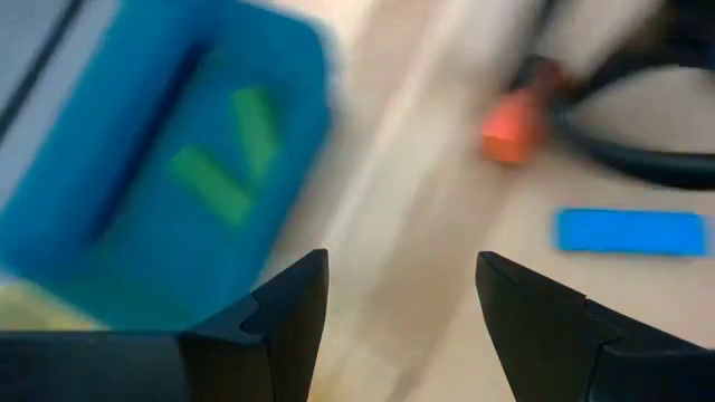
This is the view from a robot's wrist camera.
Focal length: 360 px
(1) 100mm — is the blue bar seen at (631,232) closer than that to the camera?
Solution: No
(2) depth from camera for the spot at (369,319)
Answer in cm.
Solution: Roughly 22.6cm
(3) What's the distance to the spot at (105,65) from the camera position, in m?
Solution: Roughly 0.205m
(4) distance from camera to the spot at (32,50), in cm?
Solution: Roughly 29.0cm
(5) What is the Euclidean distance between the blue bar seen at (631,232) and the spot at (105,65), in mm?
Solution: Roughly 313mm
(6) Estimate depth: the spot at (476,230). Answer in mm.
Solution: Roughly 227mm
